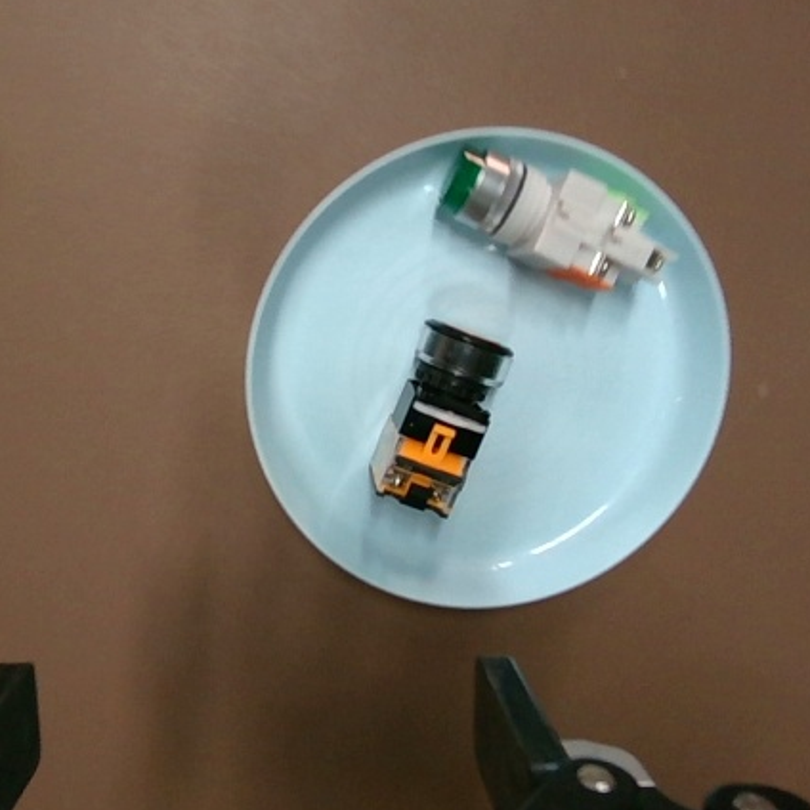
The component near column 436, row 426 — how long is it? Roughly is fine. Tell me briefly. Looks like 65mm.
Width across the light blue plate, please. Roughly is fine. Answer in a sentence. I'd estimate 182mm.
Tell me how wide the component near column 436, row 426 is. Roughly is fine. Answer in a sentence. I'd say 32mm.
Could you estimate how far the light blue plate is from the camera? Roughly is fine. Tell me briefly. 295mm from the camera.
